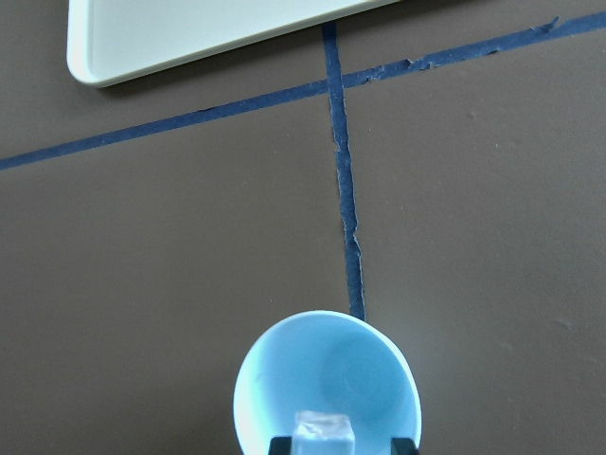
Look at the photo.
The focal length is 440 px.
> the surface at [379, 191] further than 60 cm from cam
No.
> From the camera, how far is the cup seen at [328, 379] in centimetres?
24.1 cm.
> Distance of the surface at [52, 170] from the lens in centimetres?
35.5 cm.
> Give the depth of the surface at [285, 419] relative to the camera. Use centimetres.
20.9 cm.
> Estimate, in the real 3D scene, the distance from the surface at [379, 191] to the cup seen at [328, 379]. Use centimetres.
11.4 cm.
